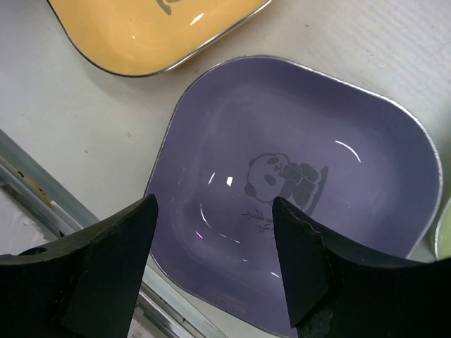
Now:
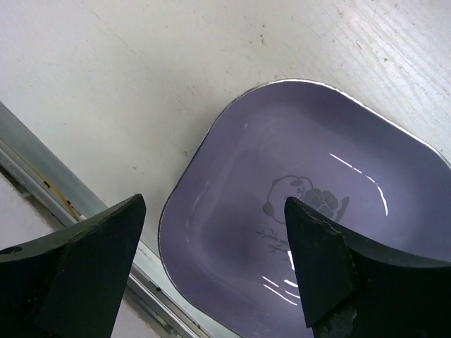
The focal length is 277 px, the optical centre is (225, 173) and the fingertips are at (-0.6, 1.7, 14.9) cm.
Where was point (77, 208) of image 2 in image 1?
[48, 194]
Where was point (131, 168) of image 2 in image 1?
[83, 152]
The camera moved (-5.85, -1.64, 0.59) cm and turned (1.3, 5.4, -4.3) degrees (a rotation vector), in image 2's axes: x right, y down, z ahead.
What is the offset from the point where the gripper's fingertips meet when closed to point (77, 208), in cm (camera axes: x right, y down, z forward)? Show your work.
Match in image 1: (48, 194)
Lens distortion: small
Without the rotation = (48, 194) rotated by (-1.3, -5.4, 4.3) degrees = (7, 187)
Parallax in x = 7 - 77 = -70 px
Pixels from centre = 7 - 225 = -218 px
Depth = (focal length * move right - pixels from centre * move ahead) / parallax = (277 * (-5.85) - (-218) * 0.59) / (-70) = (-1620.45 - (-128.62)) / (-70) = -1491.83 / (-70) = 21.3 cm
Right of the camera ≈ -11.6 cm
Down from the camera ≈ 2.8 cm
From the fingertips = (right, down, depth) - fingertips = (-11.6, 2.8, 21.3) - (-0.6, 1.7, 14.9) = (-11.0, 1.1, 6.4) cm
Is that point where the fingertips would close? no
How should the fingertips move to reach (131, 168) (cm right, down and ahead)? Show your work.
Match in image 1: (83, 152)
Lens distortion: small
Without the rotation = (83, 152) rotated by (-1.3, -5.4, 4.3) degrees = (50, 145)
Parallax in x = 50 - 131 = -81 px
Pixels from centre = 50 - 225 = -175 px
Depth = (focal length * move right - pixels from centre * move ahead) / parallax = (277 * (-5.85) - (-175) * 0.59) / (-81) = (-1620.45 - (-103.25)) / (-81) = -1517.2 / (-81) = 18.7 cm
Right of the camera = (x - centre x) * depth / focal length = (131 - 225) * 18.7 / 277 = -6.3 cm
Down from the camera = (y - centre y) * depth / focal length = (168 - 173) * 18.7 / 277 = -0.3 cm
From the fingertips = (right, down, depth) - fingertips = (-6.3, -0.3, 18.7) - (-0.6, 1.7, 14.9) = (-5.7, -2.0, 3.8) cm
Is that point where the fingertips would close? no
